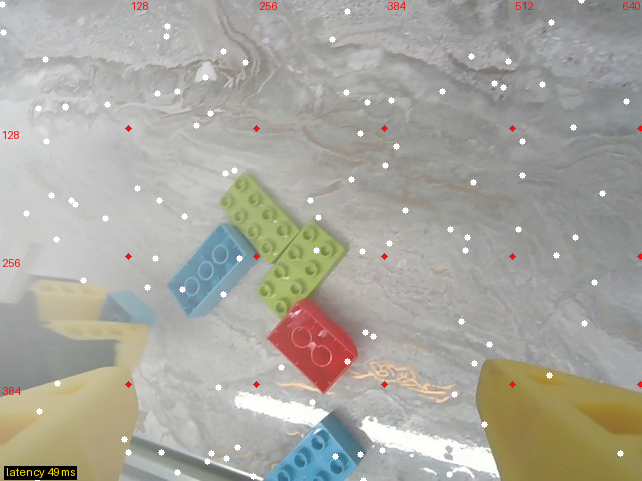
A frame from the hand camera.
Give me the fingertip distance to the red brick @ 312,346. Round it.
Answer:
16 cm.
